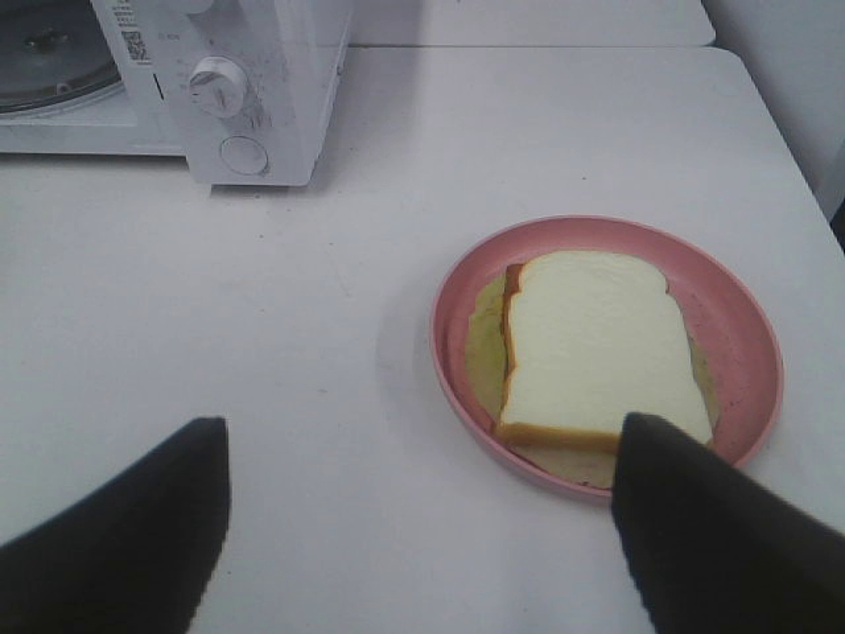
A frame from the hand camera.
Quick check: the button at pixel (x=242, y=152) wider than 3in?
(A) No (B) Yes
A
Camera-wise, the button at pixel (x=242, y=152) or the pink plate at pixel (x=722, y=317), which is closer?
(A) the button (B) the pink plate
B
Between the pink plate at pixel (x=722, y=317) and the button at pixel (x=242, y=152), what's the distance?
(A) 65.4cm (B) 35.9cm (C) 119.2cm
B
